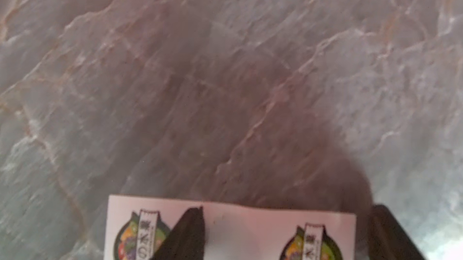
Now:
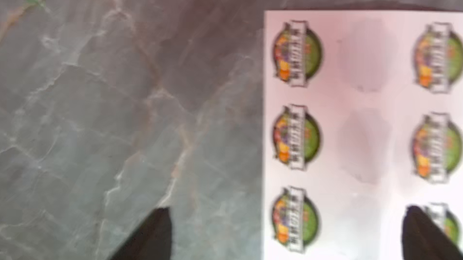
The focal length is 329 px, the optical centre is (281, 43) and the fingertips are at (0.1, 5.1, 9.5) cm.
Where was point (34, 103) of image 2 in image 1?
out of view
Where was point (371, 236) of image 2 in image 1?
out of view
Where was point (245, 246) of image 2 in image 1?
out of view
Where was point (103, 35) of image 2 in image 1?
[11, 170]
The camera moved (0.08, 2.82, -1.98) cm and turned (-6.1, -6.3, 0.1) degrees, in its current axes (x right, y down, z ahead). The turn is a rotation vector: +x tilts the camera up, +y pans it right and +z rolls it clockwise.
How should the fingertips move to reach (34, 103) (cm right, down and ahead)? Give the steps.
Same point in image 1: out of view, so can't triangulate
Estimated depth ≈ 13.9 cm
Right of the camera = (x − centre x) × depth ÷ focal length = (34 − 281) × 13.9 ÷ 329 = -10.4 cm
Down from the camera = (y − centre y) × depth ÷ focal length = (103 − 43) × 13.9 ÷ 329 = 2.5 cm
Offset = (right, down, depth) − fingertips = (-10.4, 2.5, 13.9) − (0.1, 5.1, 9.5) = (-10.5, -2.6, 4.4) cm
Is that point where the fingertips would close? no
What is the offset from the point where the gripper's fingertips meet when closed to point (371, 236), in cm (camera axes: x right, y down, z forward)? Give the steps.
Same point in image 1: out of view, so can't triangulate
Estimated depth ≈ 12.2 cm
Right of the camera ≈ 3.3 cm
Down from the camera ≈ 6.7 cm
Offset = (right, down, depth) − fingertips = (3.3, 6.7, 12.2) − (0.1, 5.1, 9.5) = (3.2, 1.6, 2.7) cm
Is that point where the fingertips would close? no
